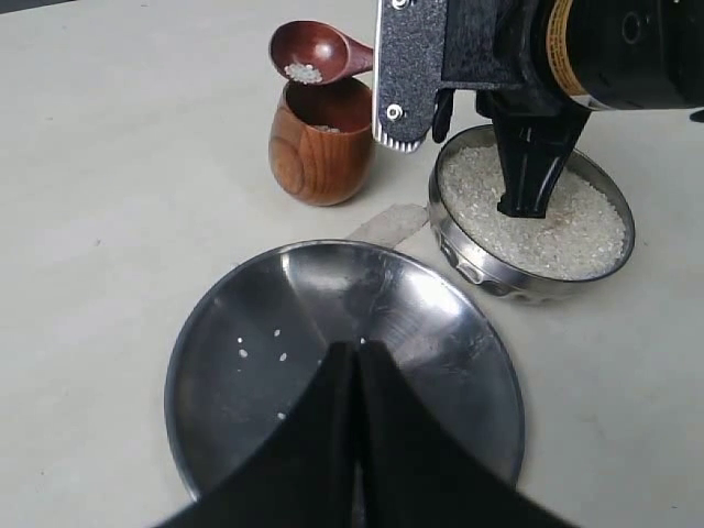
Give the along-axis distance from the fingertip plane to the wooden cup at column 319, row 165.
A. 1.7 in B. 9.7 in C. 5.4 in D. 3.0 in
B

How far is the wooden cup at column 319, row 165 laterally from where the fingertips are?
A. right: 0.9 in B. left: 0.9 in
B

